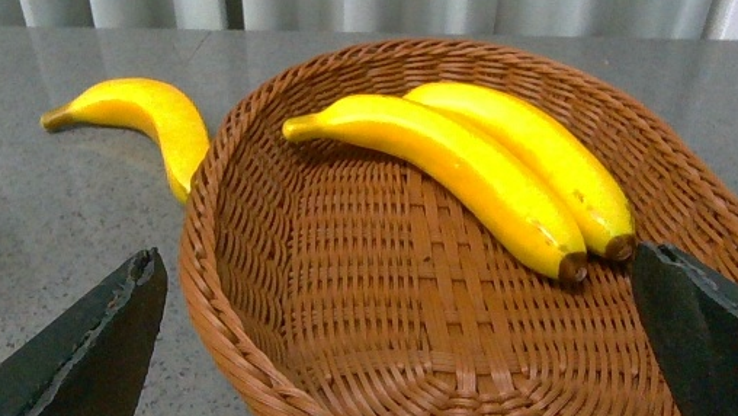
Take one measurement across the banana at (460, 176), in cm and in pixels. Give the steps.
Real span ≈ 16.9 cm
Edge pixels: (328, 107), (582, 241)
Apparent span = sqrt((582 - 328)^2 + (241 - 107)^2) = 287 px
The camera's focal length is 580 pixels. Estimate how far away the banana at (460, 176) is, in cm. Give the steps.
Depth = focal length * real span / apparent span = 580 * 16.9 / 287 = 34.2 cm
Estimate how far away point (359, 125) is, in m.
0.364
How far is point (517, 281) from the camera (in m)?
0.298
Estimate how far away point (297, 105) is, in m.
0.384
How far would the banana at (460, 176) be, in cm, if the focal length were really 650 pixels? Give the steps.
Depth = focal length * real span / apparent span = 650 * 16.9 / 287 = 38.3 cm
